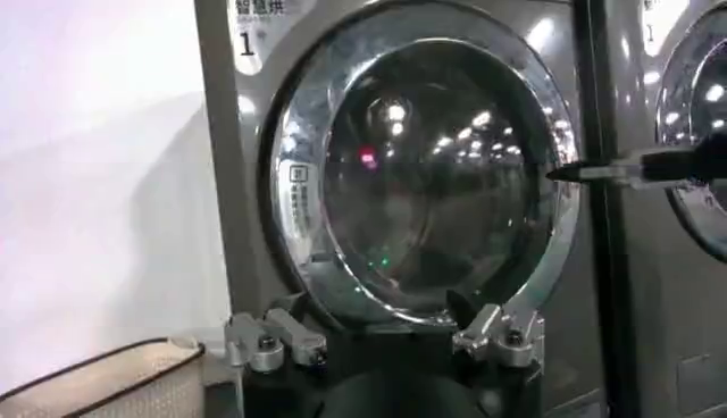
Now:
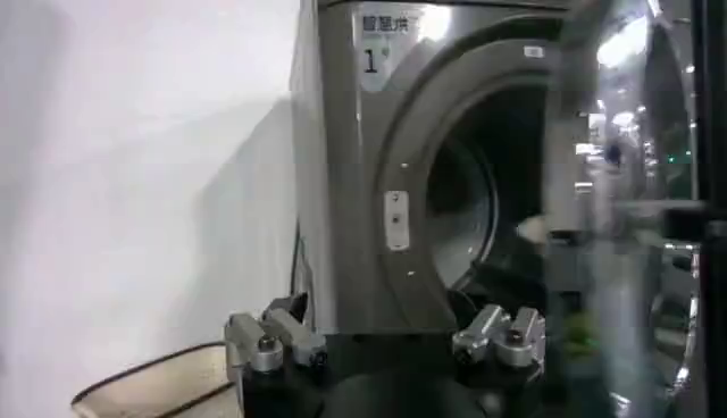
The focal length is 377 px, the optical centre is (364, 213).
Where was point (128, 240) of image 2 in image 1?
[57, 243]
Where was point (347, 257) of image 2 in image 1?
[236, 238]
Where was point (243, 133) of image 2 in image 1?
[175, 129]
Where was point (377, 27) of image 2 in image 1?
[252, 10]
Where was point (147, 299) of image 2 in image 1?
[81, 303]
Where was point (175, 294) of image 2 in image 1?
[112, 296]
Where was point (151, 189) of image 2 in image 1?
[79, 190]
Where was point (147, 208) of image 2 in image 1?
[76, 210]
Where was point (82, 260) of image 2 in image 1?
[5, 267]
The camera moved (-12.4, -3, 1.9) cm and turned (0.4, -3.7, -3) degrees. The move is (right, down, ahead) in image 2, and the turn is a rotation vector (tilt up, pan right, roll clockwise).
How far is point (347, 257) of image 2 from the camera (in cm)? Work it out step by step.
Match in image 1: (236, 238)
Lens distortion: small
With the camera's turn undone = (236, 238) rotated by (-0.4, 3.7, 3) degrees = (261, 234)
Shift in x = 261 − 347 = -86 px
Pixels from centre = 261 − 364 = -103 px
Depth = (focal length × move right − pixels from centre × move ahead) / shift = (377 × (-12.4) − (-103) × 1.9) / (-86) = (-4674.8 − (-195.7)) / (-86) = -4479.1 / (-86) = 52.1 cm
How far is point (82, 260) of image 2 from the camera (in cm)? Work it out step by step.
Match in image 1: (5, 267)
Lens distortion: small
With the camera's turn undone = (5, 267) rotated by (-0.4, 3.7, 3) degrees = (46, 249)
Shift in x = 46 − 82 = -36 px
Pixels from centre = 46 − 364 = -318 px
Depth = (focal length × move right − pixels from centre × move ahead) / shift = (377 × (-12.4) − (-318) × 1.9) / (-36) = (-4674.8 − (-604.2)) / (-36) = -4070.6 / (-36) = 113.1 cm
